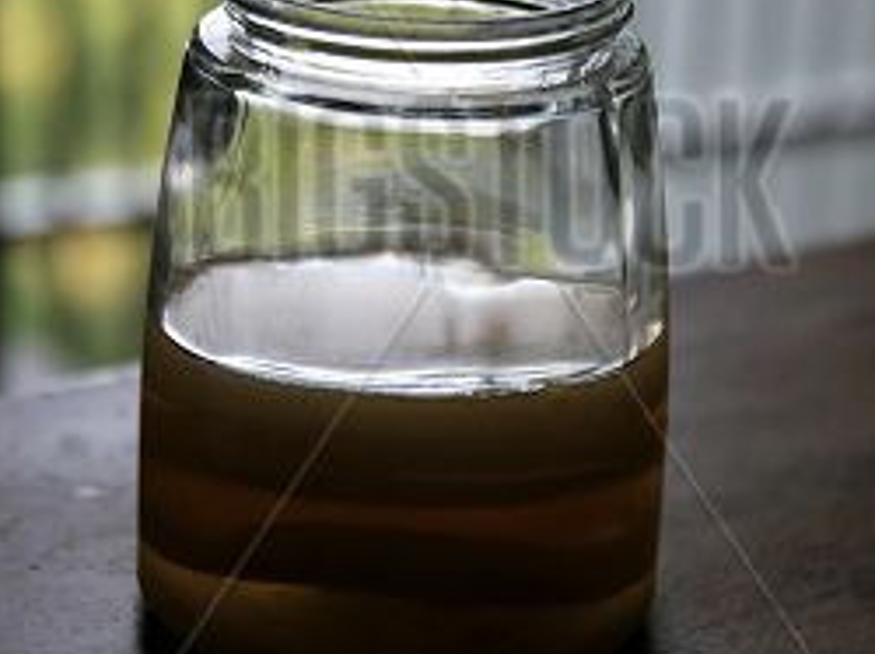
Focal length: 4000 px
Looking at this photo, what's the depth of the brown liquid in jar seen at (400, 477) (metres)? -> Estimated at 0.906 metres.
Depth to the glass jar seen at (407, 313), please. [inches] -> Approximately 38.7 inches.
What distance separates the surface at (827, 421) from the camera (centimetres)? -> Roughly 110.6 centimetres.
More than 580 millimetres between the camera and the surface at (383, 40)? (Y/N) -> Y
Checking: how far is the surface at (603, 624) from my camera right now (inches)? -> Somewhere near 37.3 inches.
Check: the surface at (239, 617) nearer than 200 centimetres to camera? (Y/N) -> Y
